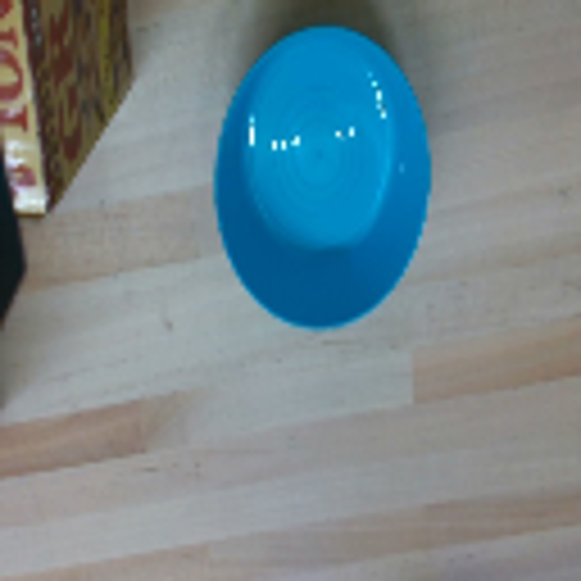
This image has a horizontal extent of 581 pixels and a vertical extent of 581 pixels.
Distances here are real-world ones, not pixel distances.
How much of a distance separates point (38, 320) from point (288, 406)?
0.548ft

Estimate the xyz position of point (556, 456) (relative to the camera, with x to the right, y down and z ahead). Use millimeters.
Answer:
(193, 91, 413)

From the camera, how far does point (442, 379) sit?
386 millimetres

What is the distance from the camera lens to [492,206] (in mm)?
341

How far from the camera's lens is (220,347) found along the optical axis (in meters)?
0.368

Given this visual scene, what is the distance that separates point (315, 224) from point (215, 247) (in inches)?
2.44

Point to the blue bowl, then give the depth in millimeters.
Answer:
(324,174), 327 millimeters

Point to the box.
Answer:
(56, 93)

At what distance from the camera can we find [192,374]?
375mm

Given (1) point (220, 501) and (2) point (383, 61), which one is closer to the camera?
(2) point (383, 61)

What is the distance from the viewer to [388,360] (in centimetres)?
38.0

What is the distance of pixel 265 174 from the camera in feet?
1.066

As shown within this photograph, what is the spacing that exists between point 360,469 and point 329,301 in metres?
0.129

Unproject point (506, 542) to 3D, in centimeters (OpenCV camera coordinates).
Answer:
(16.8, 14.9, 44.3)

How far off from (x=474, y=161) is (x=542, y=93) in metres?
0.045

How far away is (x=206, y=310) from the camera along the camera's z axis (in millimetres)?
358

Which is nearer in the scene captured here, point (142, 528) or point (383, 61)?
point (383, 61)

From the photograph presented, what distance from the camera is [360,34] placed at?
0.300 m
